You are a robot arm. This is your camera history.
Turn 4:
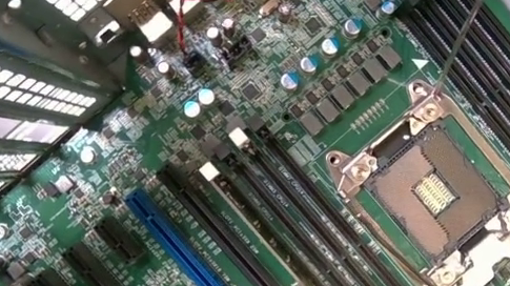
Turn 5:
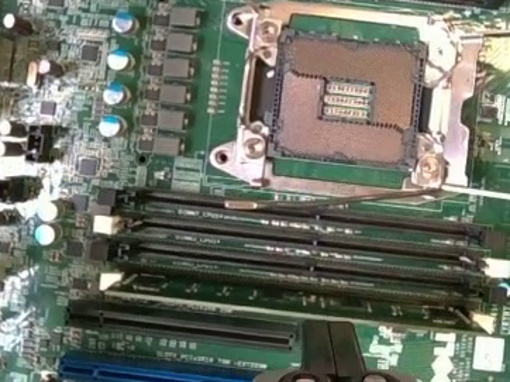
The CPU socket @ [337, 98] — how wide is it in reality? 2.3 in
